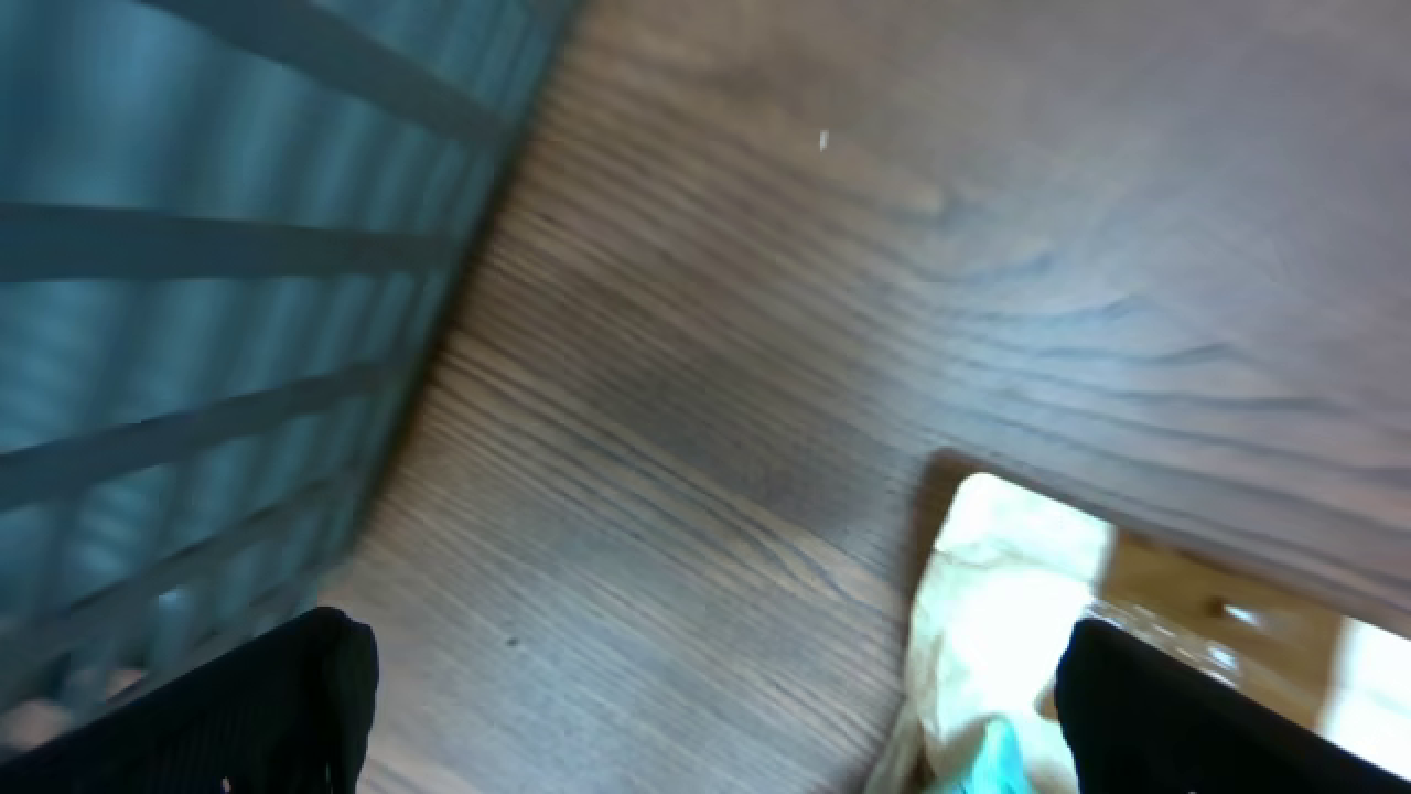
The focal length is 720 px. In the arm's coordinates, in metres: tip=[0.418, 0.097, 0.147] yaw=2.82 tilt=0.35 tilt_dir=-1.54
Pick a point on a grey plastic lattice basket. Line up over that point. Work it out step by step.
Grey plastic lattice basket: at (173, 135)
Going straight down, the gripper lands at: (761, 439)
Gap right in the picture ≈ -0.108 m
Gap up in the picture ≈ 0.077 m
Picture right, in the arm's axes = (cos(yaw), sin(yaw)) = (cos(2.82), sin(2.82)) = (-0.949, 0.316)
Picture up, in the arm's axes = (-sin(yaw), cos(yaw)) = (-0.316, -0.949)
Move = gap right × picture right + gap up × picture up = -0.108 × (-0.949, 0.316) + 0.077 × (-0.316, -0.949) = (0.078, -0.107) m
Target = tip + move = (0.418, 0.097) + (0.078, -0.107) = (0.496, -0.010) m
Distance to move = √(0.078² + (-0.107)²) = 0.132 m
Lined up before the move (within 0.02 m)? 0.132 ≥ 0.02, so no
